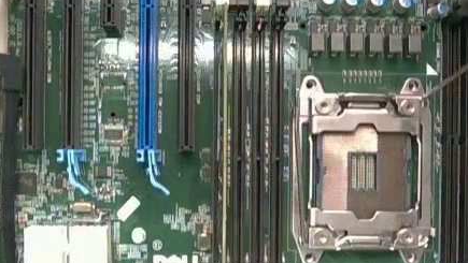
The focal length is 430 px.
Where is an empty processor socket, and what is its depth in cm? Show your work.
Position in the image: (367, 171)
Edge pixels: (362, 93), (362, 250)
Size in pixels = 250 − 93 = 157 px
Real size ≈ 8.4 cm
Distance = focal length × real size ÷ size in pixels = 430 × 8.4 ÷ 157 = 23.0 cm
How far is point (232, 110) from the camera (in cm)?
22.8
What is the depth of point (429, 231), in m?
0.23
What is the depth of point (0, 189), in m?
0.22
